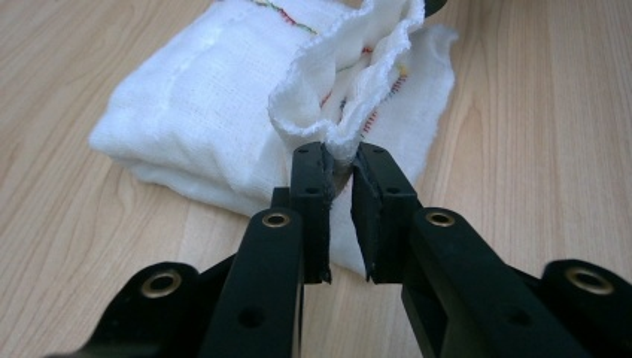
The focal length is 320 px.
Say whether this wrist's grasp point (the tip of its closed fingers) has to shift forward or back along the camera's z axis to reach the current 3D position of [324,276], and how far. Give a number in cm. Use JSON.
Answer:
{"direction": "back", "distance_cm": 2.3}

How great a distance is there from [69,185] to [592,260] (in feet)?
0.787

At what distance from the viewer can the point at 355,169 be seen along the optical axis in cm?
9.8

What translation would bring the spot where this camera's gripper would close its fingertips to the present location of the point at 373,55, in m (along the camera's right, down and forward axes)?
(0.016, -0.040, 0.010)

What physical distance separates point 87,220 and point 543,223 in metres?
0.206

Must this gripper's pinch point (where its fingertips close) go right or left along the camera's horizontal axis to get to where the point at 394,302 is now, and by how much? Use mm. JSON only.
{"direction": "right", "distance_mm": 26}

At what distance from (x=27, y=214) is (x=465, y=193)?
208 millimetres

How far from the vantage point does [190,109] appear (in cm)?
13.2

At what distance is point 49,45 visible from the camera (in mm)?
213

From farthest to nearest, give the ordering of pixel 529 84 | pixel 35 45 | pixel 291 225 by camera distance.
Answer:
pixel 35 45 → pixel 529 84 → pixel 291 225

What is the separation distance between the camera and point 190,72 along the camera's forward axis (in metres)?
0.139

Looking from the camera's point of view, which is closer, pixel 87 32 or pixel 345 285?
pixel 345 285

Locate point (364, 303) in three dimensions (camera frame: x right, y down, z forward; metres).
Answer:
(0.019, 0.049, 0.127)

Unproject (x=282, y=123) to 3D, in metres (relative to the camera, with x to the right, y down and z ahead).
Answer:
(-0.010, -0.017, 0.101)

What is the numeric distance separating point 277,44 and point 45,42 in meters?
0.175

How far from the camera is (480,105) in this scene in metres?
0.168

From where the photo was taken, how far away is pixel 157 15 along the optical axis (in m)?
0.221

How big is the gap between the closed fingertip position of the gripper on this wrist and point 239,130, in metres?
0.045

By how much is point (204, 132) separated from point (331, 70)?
5.6 centimetres

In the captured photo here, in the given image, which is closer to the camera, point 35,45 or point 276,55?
point 276,55

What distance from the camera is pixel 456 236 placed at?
0.068 m

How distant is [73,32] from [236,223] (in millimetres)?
190

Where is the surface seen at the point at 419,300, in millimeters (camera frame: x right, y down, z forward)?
(24, 28, 75)

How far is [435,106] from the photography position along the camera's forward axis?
0.163 meters

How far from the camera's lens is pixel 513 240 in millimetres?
135

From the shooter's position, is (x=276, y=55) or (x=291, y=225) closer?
(x=291, y=225)

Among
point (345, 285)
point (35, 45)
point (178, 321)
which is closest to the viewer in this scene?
point (178, 321)
